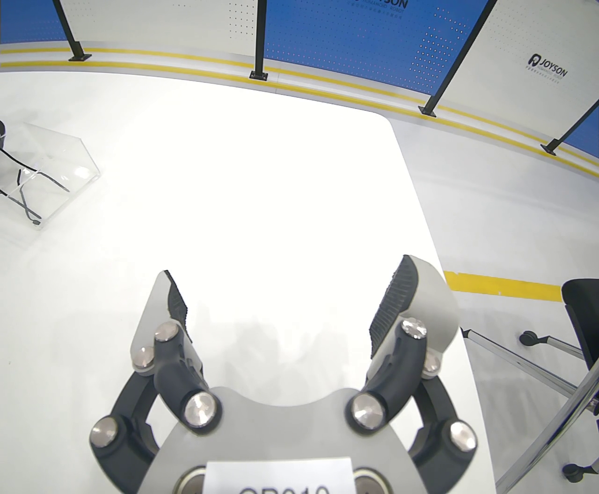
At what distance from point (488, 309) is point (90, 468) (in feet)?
4.613

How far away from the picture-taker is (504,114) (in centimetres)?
204.5

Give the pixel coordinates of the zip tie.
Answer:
(25, 198)

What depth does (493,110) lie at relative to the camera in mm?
2024

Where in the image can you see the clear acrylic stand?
(55,155)

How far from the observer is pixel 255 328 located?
0.603 ft

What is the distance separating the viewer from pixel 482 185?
1.533 meters

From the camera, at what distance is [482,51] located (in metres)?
1.675

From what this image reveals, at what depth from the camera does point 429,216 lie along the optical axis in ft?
4.205

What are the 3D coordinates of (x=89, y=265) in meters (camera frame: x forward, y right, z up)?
(0.195, -0.181, -0.020)

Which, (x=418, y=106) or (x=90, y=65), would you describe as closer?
(x=90, y=65)

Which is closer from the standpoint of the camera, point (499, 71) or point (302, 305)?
point (302, 305)

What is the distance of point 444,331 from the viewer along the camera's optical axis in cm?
7.5

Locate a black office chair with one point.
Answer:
(582, 298)

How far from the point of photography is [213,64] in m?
1.549

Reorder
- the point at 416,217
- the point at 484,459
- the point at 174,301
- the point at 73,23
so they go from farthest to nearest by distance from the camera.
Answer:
the point at 73,23 > the point at 416,217 > the point at 484,459 > the point at 174,301

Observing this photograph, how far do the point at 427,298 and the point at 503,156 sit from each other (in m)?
2.580

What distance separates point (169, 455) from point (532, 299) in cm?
168.7

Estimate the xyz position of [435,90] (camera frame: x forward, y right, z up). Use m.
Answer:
(1.848, 1.225, 1.321)

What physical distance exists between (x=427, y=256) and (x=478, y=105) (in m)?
2.719
